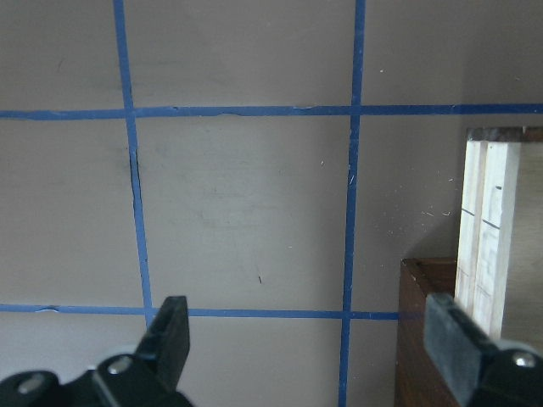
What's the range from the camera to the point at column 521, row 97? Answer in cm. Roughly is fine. ~40 cm
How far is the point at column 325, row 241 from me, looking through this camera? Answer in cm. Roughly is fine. ~45 cm
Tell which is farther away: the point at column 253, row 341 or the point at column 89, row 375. the point at column 253, row 341
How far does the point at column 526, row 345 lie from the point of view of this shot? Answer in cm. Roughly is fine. ~32 cm
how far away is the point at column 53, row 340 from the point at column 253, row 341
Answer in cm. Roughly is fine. ~25 cm
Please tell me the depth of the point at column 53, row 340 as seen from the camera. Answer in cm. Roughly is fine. ~50 cm
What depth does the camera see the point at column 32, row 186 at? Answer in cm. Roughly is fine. ~45 cm
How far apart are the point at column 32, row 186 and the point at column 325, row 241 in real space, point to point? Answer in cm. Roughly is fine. ~34 cm
